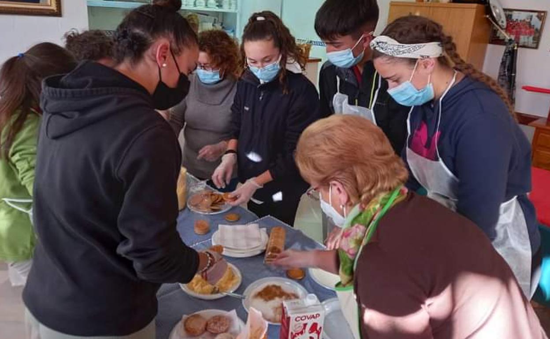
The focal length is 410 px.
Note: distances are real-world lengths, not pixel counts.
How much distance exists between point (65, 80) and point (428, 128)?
41.5 inches

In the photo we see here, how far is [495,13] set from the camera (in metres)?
3.67

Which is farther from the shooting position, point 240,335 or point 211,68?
point 211,68

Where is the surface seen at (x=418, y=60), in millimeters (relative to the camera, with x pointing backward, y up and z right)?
(-1258, 331, 436)

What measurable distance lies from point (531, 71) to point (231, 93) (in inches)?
121

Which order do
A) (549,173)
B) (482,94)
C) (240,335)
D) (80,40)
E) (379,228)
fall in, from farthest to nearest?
(549,173) > (80,40) > (482,94) > (240,335) > (379,228)

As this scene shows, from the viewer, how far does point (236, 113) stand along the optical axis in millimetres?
2061

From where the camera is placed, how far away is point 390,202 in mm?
871

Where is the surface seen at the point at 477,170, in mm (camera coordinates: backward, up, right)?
(-1127, -2, 550)

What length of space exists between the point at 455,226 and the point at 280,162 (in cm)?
106

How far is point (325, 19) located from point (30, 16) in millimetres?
1999

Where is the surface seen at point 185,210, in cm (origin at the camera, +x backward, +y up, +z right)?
(-174, -17, -37)

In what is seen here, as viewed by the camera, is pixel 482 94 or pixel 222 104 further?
pixel 222 104

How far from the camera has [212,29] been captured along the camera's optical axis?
6.70 ft

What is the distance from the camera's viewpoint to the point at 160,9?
95cm

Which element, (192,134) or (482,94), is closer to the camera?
(482,94)

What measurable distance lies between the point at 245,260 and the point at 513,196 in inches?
34.5

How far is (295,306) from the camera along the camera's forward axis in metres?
1.02

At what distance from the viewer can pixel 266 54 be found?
68.8 inches

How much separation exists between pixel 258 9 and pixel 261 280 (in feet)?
13.5

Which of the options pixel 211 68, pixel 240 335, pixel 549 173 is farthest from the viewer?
pixel 549 173

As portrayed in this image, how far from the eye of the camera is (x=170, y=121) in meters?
2.26

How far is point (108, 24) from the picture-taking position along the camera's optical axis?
3.94 metres
